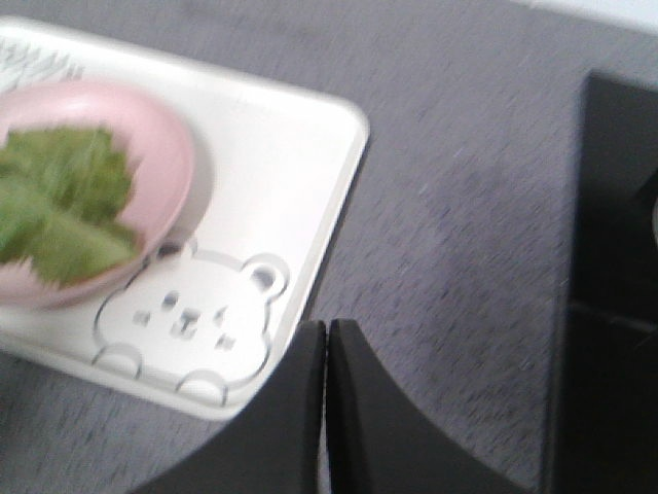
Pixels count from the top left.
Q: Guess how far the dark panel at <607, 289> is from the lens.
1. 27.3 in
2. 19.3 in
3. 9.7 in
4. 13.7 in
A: 4
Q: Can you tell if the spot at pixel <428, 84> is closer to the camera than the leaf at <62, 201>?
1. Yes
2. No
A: 2
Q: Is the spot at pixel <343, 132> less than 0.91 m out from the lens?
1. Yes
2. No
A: 1
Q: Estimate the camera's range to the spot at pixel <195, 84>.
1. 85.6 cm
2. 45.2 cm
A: 2
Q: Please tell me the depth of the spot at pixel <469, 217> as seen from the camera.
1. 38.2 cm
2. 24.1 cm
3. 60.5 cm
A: 1
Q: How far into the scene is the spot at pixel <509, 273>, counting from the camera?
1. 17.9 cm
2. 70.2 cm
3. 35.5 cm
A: 3
